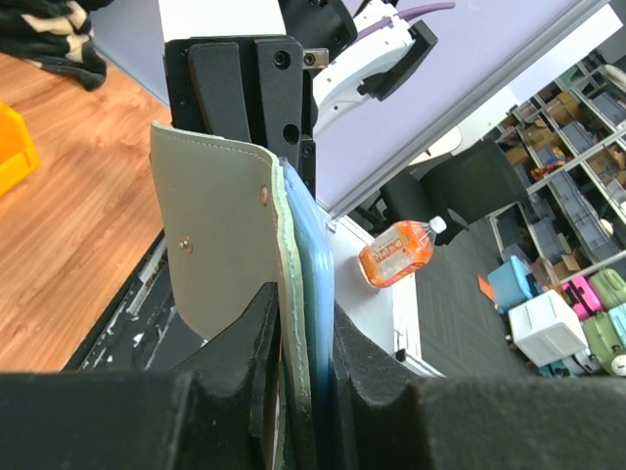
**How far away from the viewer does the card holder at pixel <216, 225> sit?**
0.157 meters

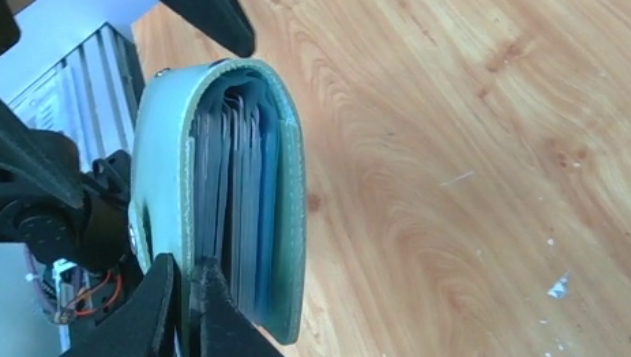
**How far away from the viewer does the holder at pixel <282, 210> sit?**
0.158 meters

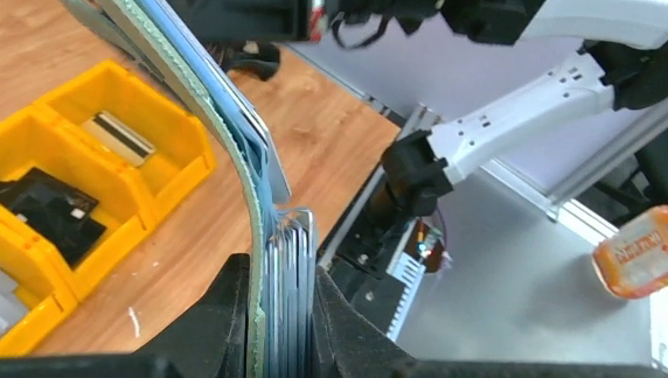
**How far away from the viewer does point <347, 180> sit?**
0.752 meters

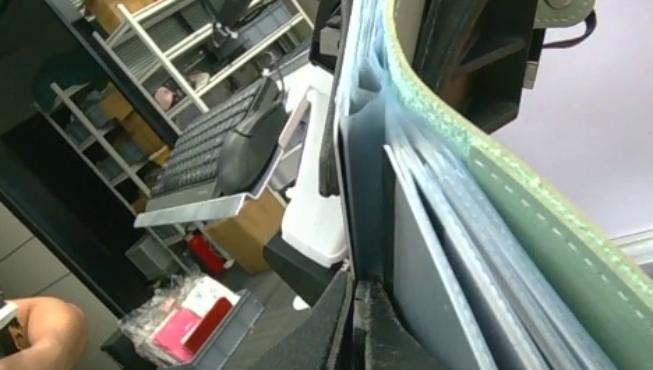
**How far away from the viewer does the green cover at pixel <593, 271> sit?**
0.082 meters

